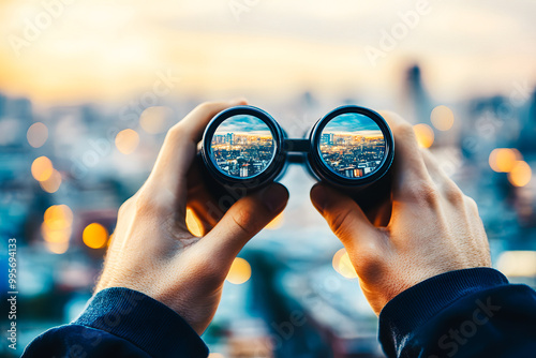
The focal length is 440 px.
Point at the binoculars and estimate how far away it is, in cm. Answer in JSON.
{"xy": [322, 152], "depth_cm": 31.6}
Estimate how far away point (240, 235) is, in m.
0.299
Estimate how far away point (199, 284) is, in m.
0.285
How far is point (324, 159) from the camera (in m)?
0.314
